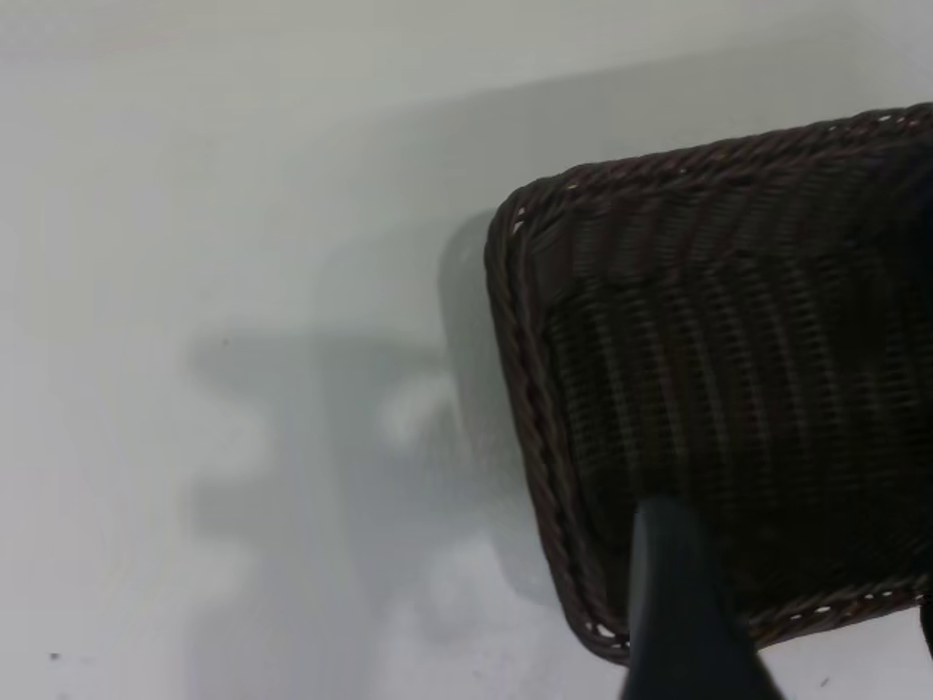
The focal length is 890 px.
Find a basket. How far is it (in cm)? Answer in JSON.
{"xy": [700, 366], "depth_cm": 44.2}
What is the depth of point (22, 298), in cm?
42.9
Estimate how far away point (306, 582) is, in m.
0.435
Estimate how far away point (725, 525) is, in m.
0.438
